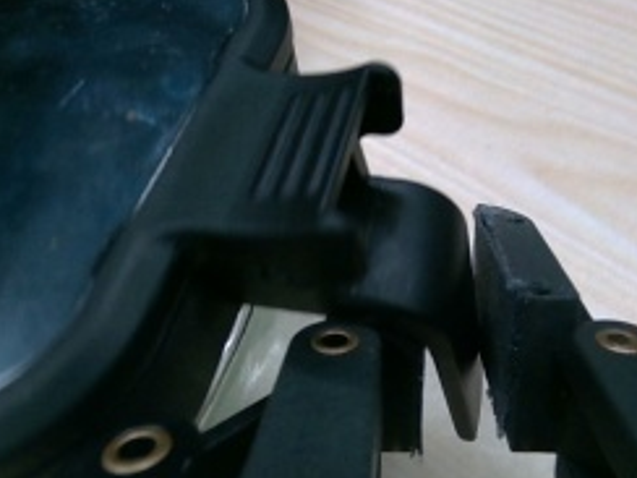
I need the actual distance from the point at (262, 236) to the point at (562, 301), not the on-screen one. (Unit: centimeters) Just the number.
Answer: 4
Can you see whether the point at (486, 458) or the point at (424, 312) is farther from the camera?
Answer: point at (486, 458)
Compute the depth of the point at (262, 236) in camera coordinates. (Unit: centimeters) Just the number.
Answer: 7
